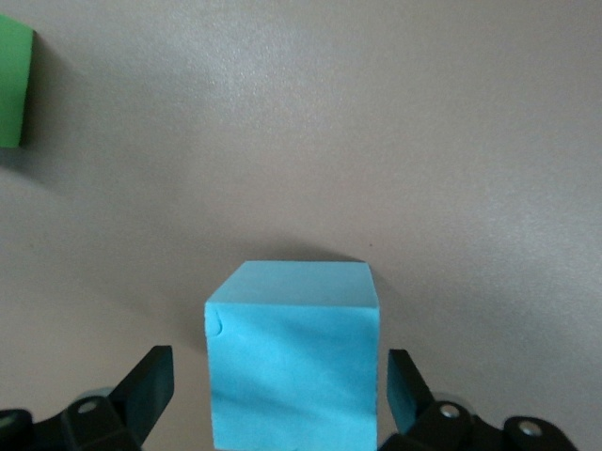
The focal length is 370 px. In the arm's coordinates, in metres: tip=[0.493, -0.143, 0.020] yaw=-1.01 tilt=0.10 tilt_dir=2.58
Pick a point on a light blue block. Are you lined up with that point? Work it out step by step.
Light blue block: pixel (292, 326)
Spot straight below the gripper: (281, 367)
Offset right in the picture ~ 0.009 m
Offset up in the picture ~ 0.033 m
Picture right, in the arm's axes = (cos(yaw), sin(yaw)) = (cos(-1.01), sin(-1.01)) = (0.532, -0.847)
Picture up, in the arm's axes = (-sin(yaw), cos(yaw)) = (0.847, 0.532)
Move = offset right * picture right + offset up * picture up = 0.009 * (0.532, -0.847) + 0.033 * (0.847, 0.532) = (0.033, 0.010) m
New position = tip + move = (0.493, -0.143) + (0.033, 0.010) = (0.526, -0.133) m
Distance to move = sqrt(0.033**2 + 0.010**2) = 0.034 m
Lined up (within 0.02 m)? 0.034 >= 0.02, so no
